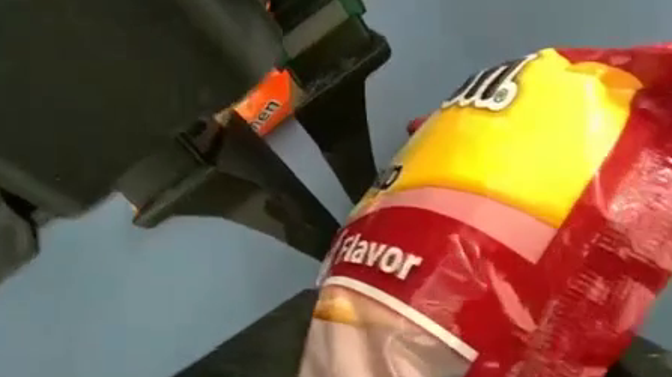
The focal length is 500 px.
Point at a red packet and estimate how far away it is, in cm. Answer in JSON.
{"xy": [511, 281], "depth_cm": 7.1}
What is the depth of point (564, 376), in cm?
7.1
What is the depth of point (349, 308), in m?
0.077
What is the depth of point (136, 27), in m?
0.065
